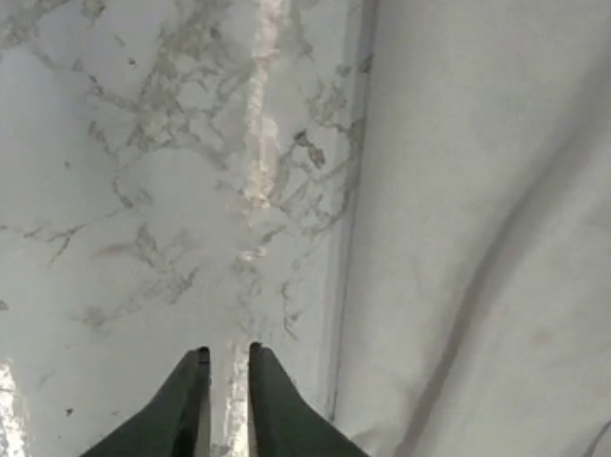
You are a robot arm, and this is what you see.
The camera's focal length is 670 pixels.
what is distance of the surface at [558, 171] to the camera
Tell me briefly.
About 0.223 m.
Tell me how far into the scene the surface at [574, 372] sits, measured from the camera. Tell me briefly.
0.282 m.
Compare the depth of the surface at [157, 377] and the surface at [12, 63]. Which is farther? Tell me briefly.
I'd go with the surface at [157, 377].
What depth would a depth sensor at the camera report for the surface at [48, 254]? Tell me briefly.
Maybe 0.181 m.
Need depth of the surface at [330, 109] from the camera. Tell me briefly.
Roughly 0.187 m from the viewpoint.
